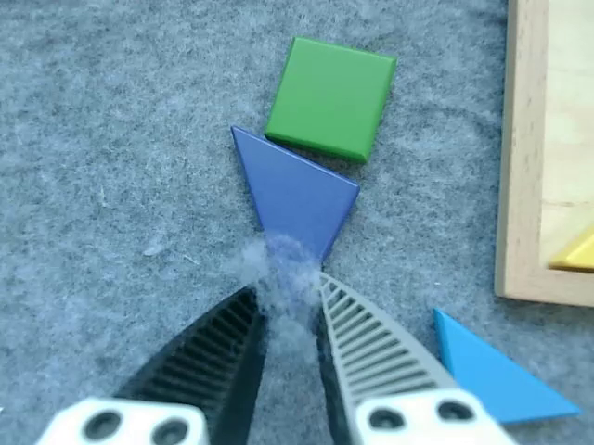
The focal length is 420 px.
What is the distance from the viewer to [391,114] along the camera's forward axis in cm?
14.0

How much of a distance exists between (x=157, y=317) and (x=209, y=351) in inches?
1.93

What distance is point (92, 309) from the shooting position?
0.459ft

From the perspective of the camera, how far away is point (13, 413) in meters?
0.138

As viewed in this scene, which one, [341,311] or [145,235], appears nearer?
[341,311]

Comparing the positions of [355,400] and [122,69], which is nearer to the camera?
[355,400]

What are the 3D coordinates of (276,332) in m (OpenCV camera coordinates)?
(-0.006, 0.030, 0.115)

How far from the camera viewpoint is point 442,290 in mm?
131

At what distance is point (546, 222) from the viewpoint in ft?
0.416

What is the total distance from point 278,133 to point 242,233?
0.114 feet

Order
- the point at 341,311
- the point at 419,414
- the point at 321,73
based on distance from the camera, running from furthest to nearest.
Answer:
the point at 321,73, the point at 341,311, the point at 419,414

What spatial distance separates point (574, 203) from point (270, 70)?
10.6 centimetres

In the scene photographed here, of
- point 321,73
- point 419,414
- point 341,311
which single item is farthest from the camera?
point 321,73

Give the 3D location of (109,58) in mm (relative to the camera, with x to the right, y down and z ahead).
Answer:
(-68, -60, 153)

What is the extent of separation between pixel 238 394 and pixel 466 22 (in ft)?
0.445

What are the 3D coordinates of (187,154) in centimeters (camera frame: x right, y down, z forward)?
(-3.8, -2.4, 14.5)

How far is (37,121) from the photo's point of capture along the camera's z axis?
0.153 metres

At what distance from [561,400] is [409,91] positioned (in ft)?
0.335

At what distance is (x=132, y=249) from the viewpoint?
0.465 ft

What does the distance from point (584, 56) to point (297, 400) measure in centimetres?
14.1

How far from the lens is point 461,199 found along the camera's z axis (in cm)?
13.4

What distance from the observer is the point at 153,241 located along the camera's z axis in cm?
14.1
